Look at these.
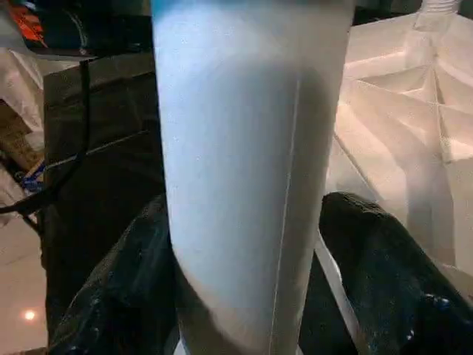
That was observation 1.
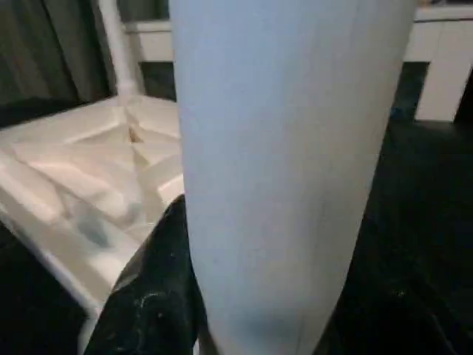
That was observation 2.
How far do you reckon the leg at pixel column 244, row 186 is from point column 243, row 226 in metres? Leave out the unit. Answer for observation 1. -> 0.009
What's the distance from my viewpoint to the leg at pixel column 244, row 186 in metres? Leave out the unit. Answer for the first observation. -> 0.059
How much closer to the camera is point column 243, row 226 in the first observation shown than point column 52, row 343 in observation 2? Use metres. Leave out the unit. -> 0.139
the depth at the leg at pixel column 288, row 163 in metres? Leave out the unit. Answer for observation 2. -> 0.051
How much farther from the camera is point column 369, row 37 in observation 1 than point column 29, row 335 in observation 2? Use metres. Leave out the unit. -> 0.253
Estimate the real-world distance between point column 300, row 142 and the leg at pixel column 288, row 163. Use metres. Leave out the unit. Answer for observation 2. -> 0.004
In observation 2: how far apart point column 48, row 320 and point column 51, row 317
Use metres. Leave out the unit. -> 0.003
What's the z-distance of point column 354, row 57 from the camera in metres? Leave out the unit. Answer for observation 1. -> 0.454
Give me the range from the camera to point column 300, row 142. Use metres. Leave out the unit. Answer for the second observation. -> 0.049
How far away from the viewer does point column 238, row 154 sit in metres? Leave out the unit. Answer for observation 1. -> 0.056
